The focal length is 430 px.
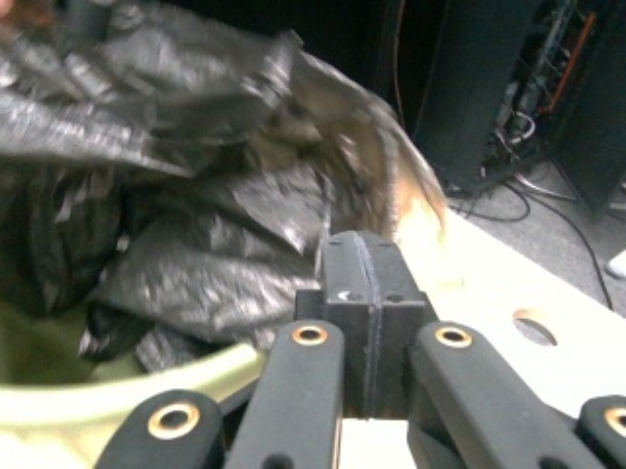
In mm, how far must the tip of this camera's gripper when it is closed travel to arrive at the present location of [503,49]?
1587

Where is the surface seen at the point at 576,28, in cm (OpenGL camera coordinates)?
(106.6, 83.7, -171.0)

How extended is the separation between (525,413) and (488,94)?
1674 mm

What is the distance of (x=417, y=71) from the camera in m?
1.613

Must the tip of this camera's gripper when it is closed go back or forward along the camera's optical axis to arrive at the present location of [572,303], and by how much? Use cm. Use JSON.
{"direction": "forward", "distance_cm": 32.9}

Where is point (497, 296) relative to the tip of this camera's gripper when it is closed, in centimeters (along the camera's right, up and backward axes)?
(18.4, -5.8, -32.9)

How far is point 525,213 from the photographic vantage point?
1.804m

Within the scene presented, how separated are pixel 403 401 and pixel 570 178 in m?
2.061

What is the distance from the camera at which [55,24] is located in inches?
8.48

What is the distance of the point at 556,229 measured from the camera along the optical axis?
173.8 centimetres

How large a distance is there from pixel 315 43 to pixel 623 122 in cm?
111.8

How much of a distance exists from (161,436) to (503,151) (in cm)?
199.5

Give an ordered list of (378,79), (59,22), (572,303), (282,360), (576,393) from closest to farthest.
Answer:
(282,360) < (59,22) < (576,393) < (572,303) < (378,79)

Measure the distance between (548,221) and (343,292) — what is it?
1.957m

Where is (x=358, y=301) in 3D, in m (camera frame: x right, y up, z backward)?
(0.009, -0.013, -0.079)

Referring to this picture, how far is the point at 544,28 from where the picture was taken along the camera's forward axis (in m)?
1.688

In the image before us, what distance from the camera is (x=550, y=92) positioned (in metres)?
1.836

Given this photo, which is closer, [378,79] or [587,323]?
[587,323]

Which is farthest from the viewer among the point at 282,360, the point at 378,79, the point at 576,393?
the point at 378,79

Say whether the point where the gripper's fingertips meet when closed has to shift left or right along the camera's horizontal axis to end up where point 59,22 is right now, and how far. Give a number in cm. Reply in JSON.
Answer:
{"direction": "left", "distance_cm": 13.8}

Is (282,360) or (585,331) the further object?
(585,331)

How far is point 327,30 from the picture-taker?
1.488 m

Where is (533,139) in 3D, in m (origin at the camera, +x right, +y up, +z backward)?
(0.996, 0.430, -1.917)

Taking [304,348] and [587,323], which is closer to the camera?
[304,348]

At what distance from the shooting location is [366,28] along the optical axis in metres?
1.549

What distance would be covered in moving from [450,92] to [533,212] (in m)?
0.656

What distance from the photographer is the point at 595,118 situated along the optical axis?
1.663 meters
